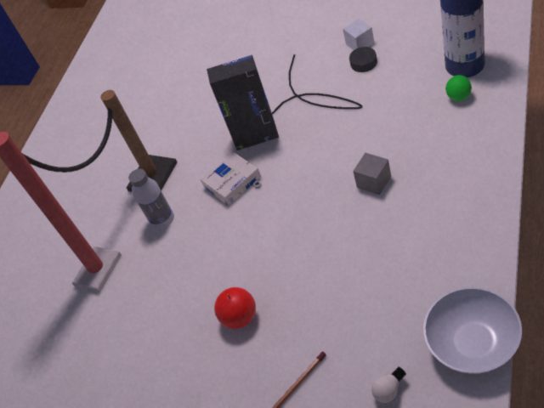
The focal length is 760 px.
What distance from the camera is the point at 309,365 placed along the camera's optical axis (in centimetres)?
113.7

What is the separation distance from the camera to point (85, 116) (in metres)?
1.633

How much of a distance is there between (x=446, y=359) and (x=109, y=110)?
69.5 centimetres

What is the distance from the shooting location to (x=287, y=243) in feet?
4.260

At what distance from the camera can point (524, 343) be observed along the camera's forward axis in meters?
1.911

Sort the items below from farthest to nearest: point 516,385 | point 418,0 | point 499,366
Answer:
point 516,385 → point 418,0 → point 499,366

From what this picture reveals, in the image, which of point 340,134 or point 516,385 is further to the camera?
point 516,385

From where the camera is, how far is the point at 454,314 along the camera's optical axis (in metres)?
1.129

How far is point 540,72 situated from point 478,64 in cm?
117.5

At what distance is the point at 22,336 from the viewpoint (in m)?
1.311

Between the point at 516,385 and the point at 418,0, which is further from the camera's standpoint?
the point at 516,385

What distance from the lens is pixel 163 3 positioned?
1.826 m

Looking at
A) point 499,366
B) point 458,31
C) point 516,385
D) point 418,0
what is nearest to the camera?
point 499,366

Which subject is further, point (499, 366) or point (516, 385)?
point (516, 385)

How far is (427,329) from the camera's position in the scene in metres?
1.100

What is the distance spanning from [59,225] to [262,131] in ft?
1.378

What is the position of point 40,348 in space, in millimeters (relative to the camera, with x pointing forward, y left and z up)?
(1286, 387, -242)

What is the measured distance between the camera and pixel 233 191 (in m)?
1.372

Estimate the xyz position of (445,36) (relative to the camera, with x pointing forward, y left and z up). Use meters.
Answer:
(1.392, -0.322, 0.310)

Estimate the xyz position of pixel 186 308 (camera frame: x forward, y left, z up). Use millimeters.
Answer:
(1265, 142, -174)

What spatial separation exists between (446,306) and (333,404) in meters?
0.222

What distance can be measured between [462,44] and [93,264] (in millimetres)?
771

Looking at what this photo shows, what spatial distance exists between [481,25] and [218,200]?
0.576 metres
